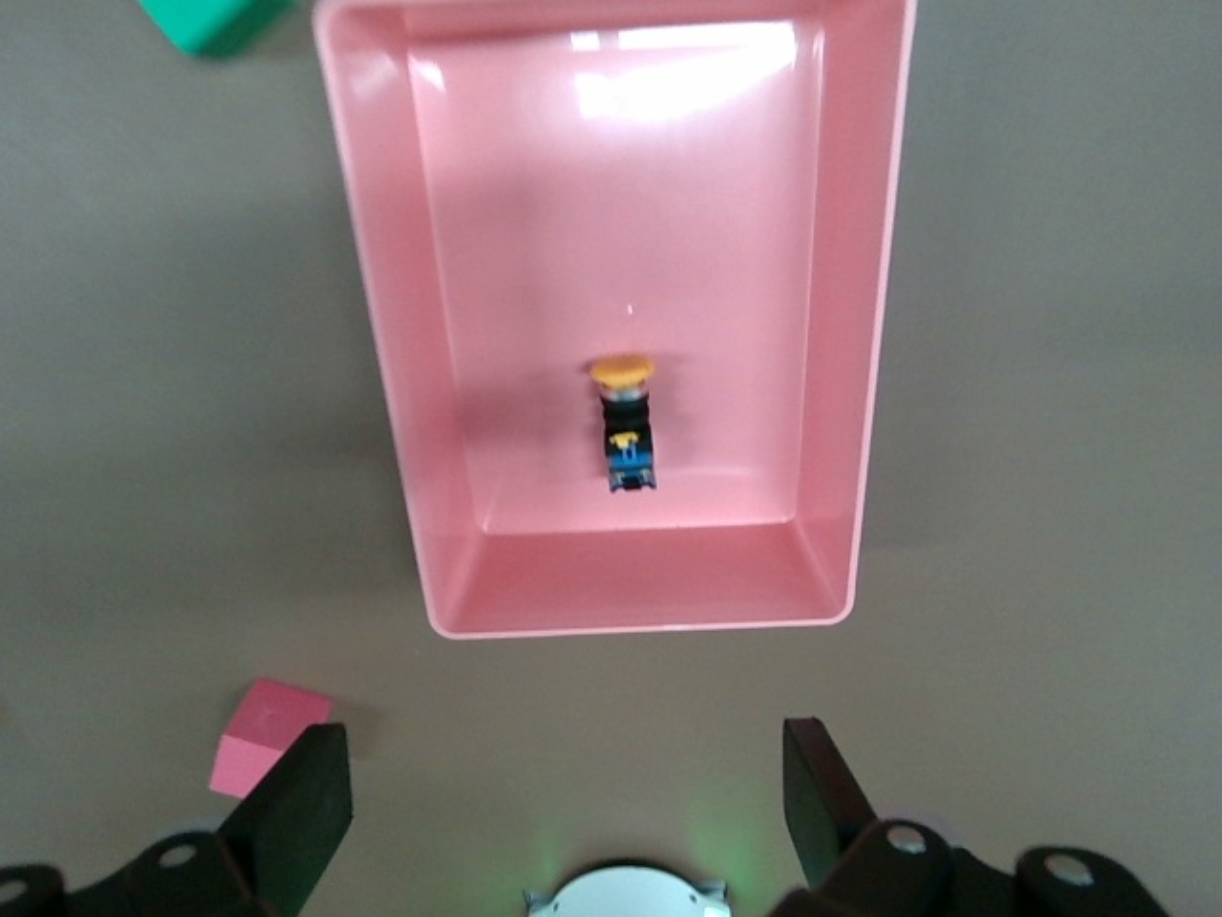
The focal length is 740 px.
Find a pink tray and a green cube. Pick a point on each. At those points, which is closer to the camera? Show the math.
Pink tray: at (587, 180), depth ≈ 41.1 cm
Green cube: at (193, 33), depth ≈ 34.1 cm
Depths: 34.1 < 41.1
Closer: green cube
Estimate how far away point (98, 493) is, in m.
0.499
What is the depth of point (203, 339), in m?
0.452
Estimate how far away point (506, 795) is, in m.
0.623
